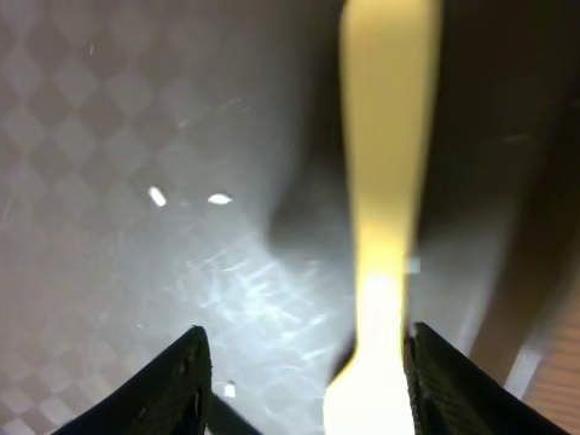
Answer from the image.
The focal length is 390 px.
Query: Estimate the true distance between the surface at x=357, y=349 and the surface at x=108, y=99. [cm]
Result: The surface at x=108, y=99 lies at a distance from the surface at x=357, y=349 of about 10.9 cm.
Query: Let me know the depth of the surface at x=232, y=212. [cm]
Result: Seen from the camera, the surface at x=232, y=212 lies at a depth of 12.1 cm.
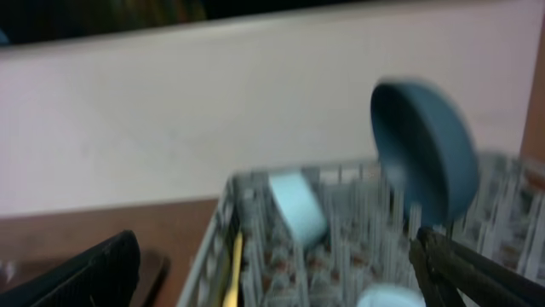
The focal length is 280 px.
Query: Estimate the true distance between the surface at x=76, y=22 and the surface at x=243, y=254. [cm]
Result: The surface at x=243, y=254 lies at a distance from the surface at x=76, y=22 of about 59.2 cm.
Query: Let me know the depth of the surface at x=243, y=254. [cm]
Result: Seen from the camera, the surface at x=243, y=254 lies at a depth of 42.6 cm.
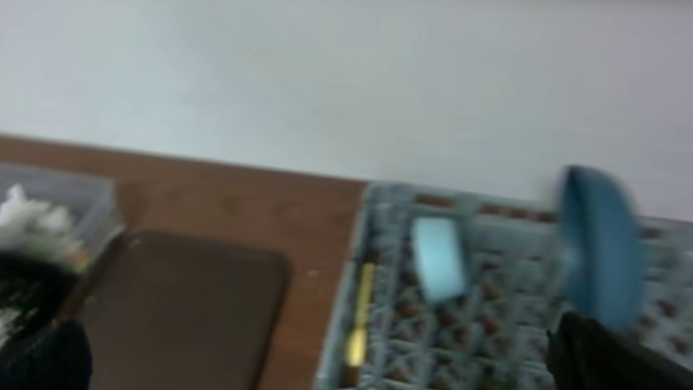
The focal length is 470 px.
Query: Estimate the true distance between the surface at x=526, y=243 and the surface at x=346, y=366. [cm]
Result: The surface at x=346, y=366 lies at a distance from the surface at x=526, y=243 of about 33.0 cm.
Query: Let me know the depth of the surface at x=391, y=131. [cm]
Result: Seen from the camera, the surface at x=391, y=131 lies at a depth of 79.1 cm.
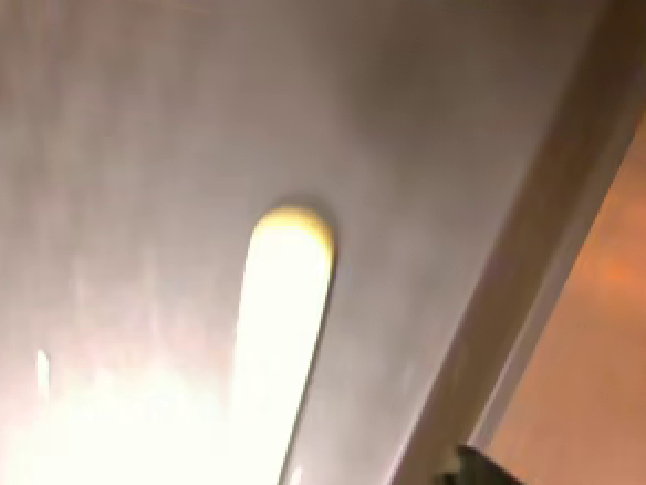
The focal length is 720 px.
Query: Estimate the true distance between the surface at x=392, y=102 and the surface at x=184, y=364. [cm]
Result: The surface at x=184, y=364 lies at a distance from the surface at x=392, y=102 of about 9.1 cm.
Query: Let me know the depth of the surface at x=16, y=142. [cm]
Result: Seen from the camera, the surface at x=16, y=142 lies at a depth of 19.4 cm.
